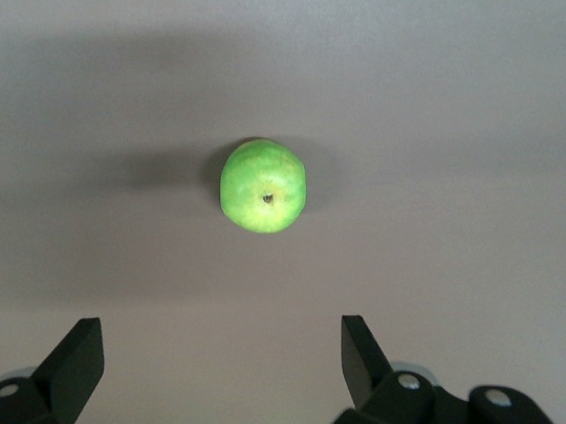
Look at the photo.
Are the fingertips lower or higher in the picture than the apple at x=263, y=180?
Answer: lower
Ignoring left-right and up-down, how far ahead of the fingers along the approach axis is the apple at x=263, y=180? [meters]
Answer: 0.169m
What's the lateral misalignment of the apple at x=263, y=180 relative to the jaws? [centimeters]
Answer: 2.4cm to the right
